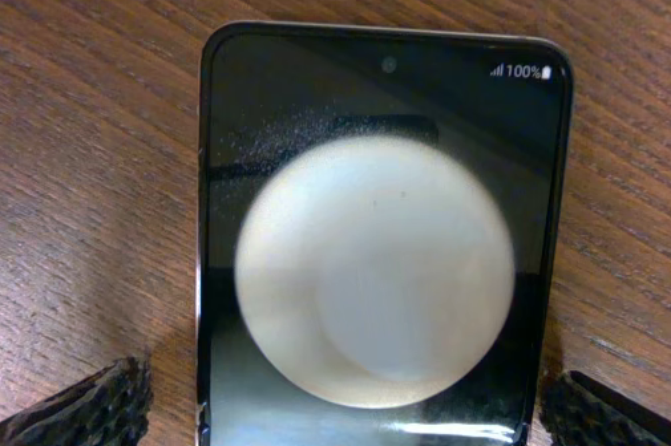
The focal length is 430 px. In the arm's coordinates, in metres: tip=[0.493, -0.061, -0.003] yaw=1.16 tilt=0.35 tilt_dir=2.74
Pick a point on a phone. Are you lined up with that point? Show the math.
Phone: pixel (384, 132)
Spot straight below the gripper: (353, 391)
Gap right in the picture: about 0.005 m
Gap up in the picture: about 0.056 m
Picture right, in the arm's axes = (cos(yaw), sin(yaw)) = (cos(1.16), sin(1.16)) = (0.399, 0.917)
Picture up, in the arm's axes = (-sin(yaw), cos(yaw)) = (-0.917, 0.399)
Move = gap right * picture right + gap up * picture up = 0.005 * (0.399, 0.917) + 0.056 * (-0.917, 0.399) = (-0.049, 0.027) m
Goal = tip + move = (0.493, -0.061) + (-0.049, 0.027) = (0.444, -0.034) m
Distance to move = sqrt((-0.049)^2 + 0.027^2) = 0.056 m
Lined up (within 0.02 m)? 0.056 >= 0.02, so no
